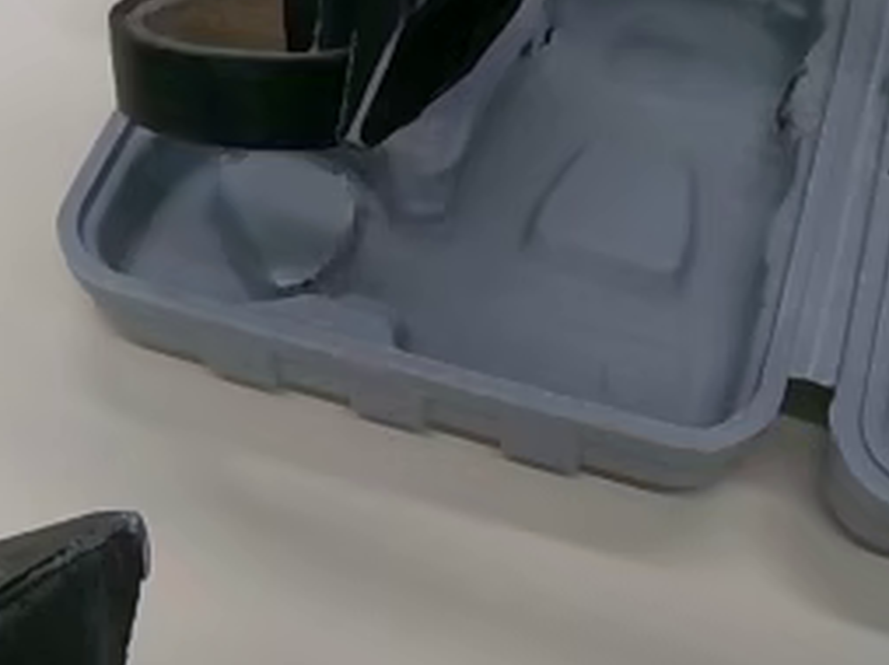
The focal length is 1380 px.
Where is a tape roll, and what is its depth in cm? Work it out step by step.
Location: (208, 71)
Opposite edges: (113, 63), (344, 63)
Span in the image = 344 - 113 = 231 px
Real span ~ 3.1 cm
Distance from the camera = focal length * real span / span in the image = 1380 * 3.1 / 231 = 18.5 cm
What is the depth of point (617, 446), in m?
0.21
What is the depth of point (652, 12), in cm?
27.1
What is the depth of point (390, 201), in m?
0.24
